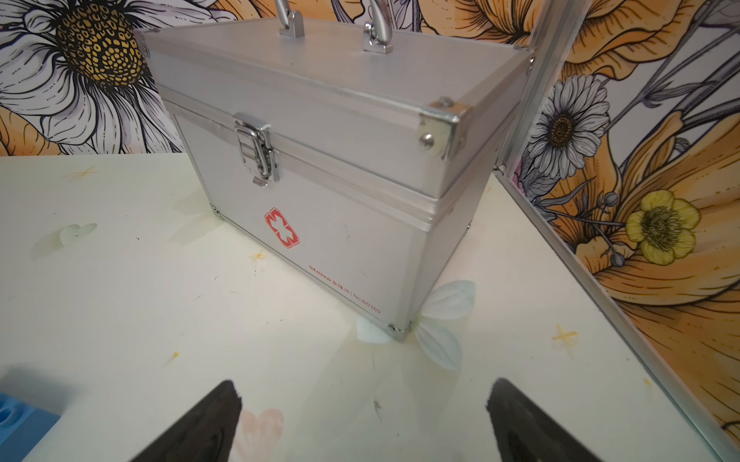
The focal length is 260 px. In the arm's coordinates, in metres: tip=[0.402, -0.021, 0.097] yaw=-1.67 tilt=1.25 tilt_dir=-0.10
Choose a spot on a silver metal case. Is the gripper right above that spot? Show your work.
Silver metal case: pixel (343, 137)
Where the gripper would land: (363, 444)
Offset right in the image ≈ -0.012 m
Offset up in the image ≈ 0.094 m
Image right, in the arm's axes = (cos(yaw), sin(yaw)) = (cos(-1.67), sin(-1.67)) = (-0.099, -0.995)
Image up, in the arm's axes = (-sin(yaw), cos(yaw)) = (0.995, -0.099)
Move = offset right × image right + offset up × image up = -0.012 × (-0.099, -0.995) + 0.094 × (0.995, -0.099) = (0.095, 0.003) m
Goal = tip + move = (0.402, -0.021) + (0.095, 0.003) = (0.497, -0.018) m
Length of the move = √(0.095² + 0.003²) = 0.095 m
Lined up (within 0.02 m)? 0.095 ≥ 0.02, so no
